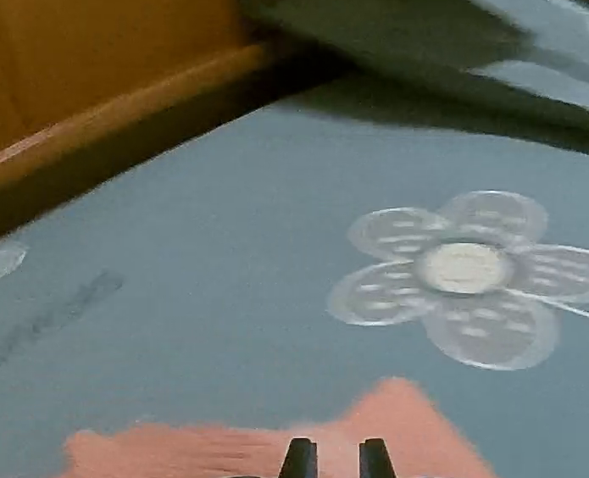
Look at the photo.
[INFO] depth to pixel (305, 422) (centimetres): 26
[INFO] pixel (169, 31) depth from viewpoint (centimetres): 53
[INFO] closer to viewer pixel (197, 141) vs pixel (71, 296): pixel (71, 296)
